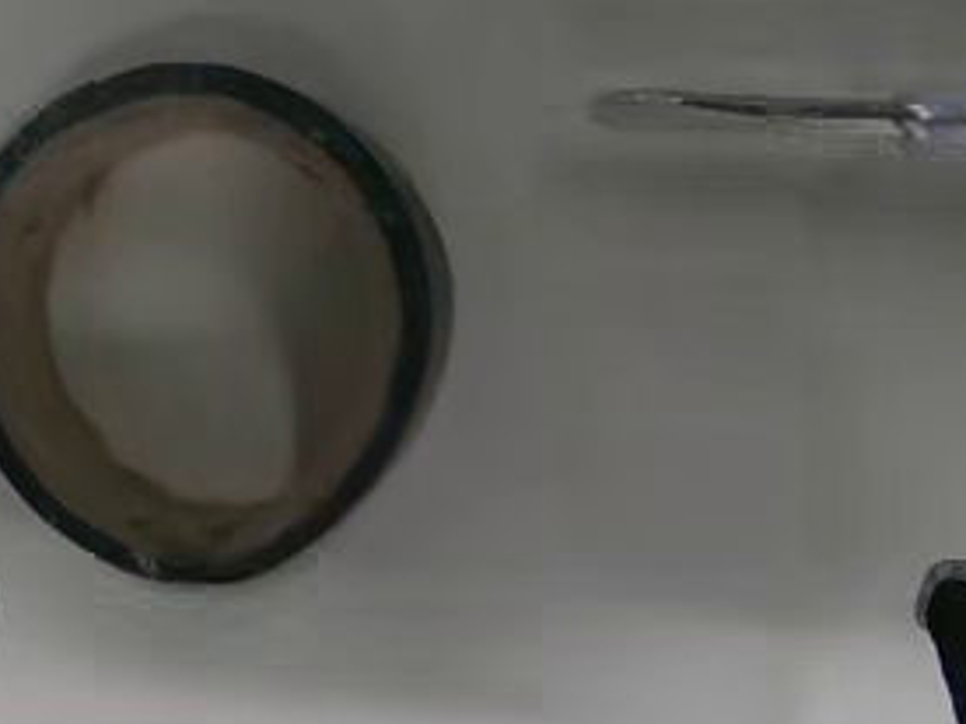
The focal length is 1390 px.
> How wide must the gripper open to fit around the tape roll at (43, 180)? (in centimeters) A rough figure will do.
The tape roll at (43, 180) is approximately 4 cm in width.
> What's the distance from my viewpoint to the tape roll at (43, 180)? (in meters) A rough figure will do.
The estimated depth of the tape roll at (43, 180) from the camera is 0.12 m.
